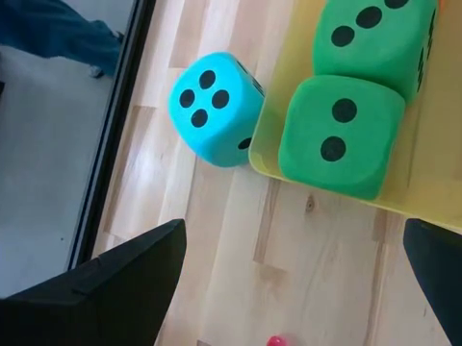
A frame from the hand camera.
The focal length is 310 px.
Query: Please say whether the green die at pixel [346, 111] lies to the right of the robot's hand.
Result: yep
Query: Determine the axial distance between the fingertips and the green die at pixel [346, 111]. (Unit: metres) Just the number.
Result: 0.118
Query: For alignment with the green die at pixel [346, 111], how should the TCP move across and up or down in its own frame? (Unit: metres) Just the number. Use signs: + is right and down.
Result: [0.042, -0.024]
